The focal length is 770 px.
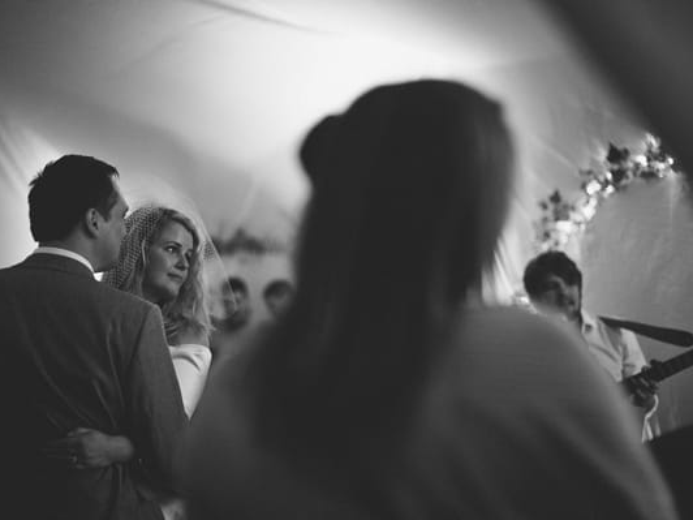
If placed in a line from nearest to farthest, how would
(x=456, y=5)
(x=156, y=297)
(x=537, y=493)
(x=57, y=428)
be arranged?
(x=537, y=493)
(x=57, y=428)
(x=156, y=297)
(x=456, y=5)

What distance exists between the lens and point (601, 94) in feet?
11.8

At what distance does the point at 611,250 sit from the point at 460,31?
1289mm

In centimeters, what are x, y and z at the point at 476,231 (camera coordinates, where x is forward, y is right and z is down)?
(58, 10, -2)

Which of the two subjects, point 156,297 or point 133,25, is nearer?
point 156,297

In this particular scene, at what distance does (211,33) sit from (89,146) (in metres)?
1.05

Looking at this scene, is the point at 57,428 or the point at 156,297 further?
the point at 156,297

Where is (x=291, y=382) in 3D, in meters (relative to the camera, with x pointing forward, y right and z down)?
(0.59, -0.04, 0.10)

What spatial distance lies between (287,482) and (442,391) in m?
0.14

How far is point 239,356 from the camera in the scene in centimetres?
67

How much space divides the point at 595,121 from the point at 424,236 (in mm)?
3386

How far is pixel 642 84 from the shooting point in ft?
1.53

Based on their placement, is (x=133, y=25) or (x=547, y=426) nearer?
(x=547, y=426)

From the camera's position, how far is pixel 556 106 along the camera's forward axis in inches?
148

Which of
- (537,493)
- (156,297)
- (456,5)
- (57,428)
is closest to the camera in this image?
(537,493)

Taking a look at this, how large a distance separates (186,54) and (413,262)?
3.48 meters

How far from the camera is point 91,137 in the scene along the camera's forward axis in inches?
164

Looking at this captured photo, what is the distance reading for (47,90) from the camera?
394 cm

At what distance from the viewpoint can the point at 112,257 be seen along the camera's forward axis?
1586 millimetres

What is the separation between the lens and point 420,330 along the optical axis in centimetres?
56

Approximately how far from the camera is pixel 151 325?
4.63 ft

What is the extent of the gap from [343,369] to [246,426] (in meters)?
0.11

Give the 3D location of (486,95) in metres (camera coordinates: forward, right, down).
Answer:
(0.62, 0.11, -0.13)
